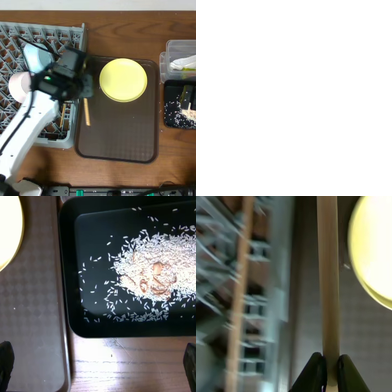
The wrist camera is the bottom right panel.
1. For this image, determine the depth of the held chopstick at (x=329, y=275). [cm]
7.3cm.
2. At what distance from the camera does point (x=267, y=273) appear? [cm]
24.5cm.
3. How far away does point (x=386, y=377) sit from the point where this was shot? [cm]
26.3cm.
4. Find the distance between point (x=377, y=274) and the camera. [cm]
25.2cm.
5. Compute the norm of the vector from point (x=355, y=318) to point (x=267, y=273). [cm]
12.6cm.
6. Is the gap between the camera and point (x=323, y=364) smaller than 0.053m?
No.
